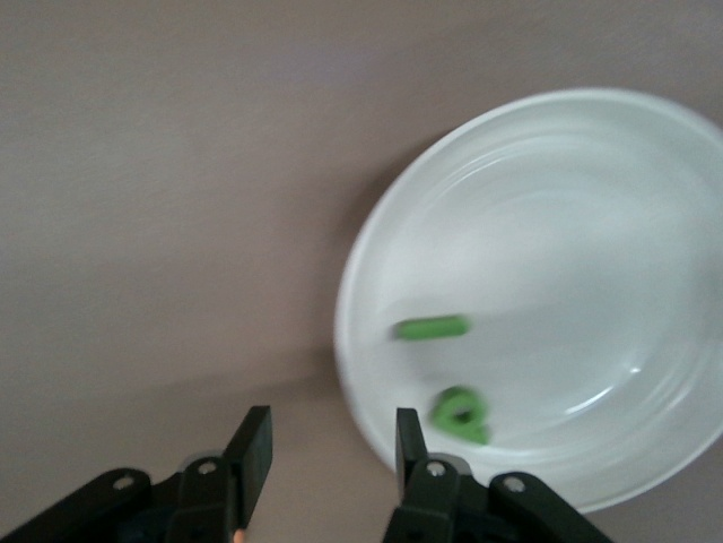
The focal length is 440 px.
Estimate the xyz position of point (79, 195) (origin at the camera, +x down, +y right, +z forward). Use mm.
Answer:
(-35, -129, 196)

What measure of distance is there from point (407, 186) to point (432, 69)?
0.06m

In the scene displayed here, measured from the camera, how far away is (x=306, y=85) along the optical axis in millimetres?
188

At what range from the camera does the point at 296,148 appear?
19.4 centimetres

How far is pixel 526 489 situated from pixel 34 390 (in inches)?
9.25

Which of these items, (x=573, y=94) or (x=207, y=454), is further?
(x=207, y=454)

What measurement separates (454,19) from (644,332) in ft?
0.56

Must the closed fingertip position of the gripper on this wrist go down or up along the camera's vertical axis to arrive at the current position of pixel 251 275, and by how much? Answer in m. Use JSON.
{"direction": "up", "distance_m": 0.059}

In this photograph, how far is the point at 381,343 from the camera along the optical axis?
20.7cm

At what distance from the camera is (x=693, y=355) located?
211mm

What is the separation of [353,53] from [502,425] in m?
0.19

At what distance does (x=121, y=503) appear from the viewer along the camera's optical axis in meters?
0.10

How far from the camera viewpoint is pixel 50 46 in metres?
0.18

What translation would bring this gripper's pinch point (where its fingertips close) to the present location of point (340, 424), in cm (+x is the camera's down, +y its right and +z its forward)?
(1.9, -0.2, 6.4)

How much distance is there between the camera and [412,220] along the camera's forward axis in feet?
0.63

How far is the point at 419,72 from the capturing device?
0.19 meters

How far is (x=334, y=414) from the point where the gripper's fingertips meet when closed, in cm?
6.4

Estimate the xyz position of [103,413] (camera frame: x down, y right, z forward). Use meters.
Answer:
(0.072, -0.134, 0.222)

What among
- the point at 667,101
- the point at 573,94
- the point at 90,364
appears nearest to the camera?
the point at 573,94

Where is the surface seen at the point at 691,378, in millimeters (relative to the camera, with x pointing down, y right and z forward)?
(52, 161, 213)

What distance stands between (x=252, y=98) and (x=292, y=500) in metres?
0.21

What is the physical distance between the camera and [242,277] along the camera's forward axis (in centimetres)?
20.7

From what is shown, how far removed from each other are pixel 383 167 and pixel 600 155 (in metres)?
0.10

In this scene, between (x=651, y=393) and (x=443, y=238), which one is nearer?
(x=443, y=238)

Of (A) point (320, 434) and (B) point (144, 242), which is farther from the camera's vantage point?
(A) point (320, 434)

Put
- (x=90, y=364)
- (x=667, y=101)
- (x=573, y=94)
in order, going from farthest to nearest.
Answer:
1. (x=90, y=364)
2. (x=667, y=101)
3. (x=573, y=94)

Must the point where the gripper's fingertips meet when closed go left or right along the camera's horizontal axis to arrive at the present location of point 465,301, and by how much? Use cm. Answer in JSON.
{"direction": "right", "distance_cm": 5.9}
